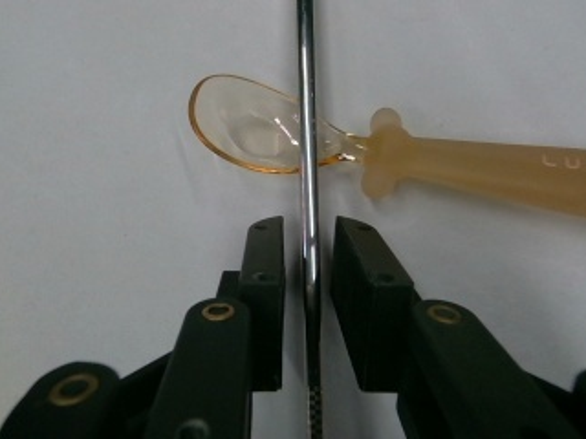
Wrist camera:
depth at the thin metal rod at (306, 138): 11.5 cm
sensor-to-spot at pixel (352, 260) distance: 8.0 cm
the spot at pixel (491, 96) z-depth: 12.2 cm
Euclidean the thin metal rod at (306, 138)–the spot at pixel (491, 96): 5.7 cm
